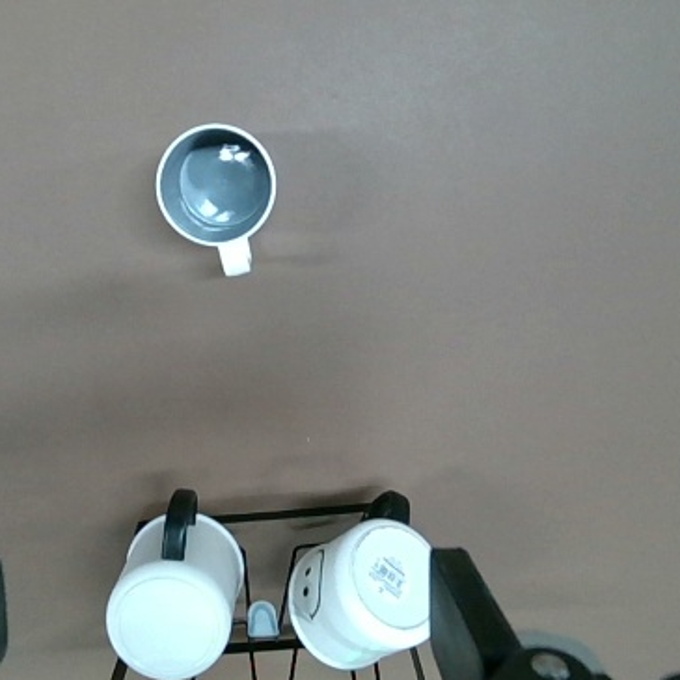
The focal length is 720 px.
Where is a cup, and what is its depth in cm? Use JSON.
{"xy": [172, 604], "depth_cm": 48.3}
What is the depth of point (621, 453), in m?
0.618
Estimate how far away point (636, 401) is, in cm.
60.9
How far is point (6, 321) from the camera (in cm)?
60.8
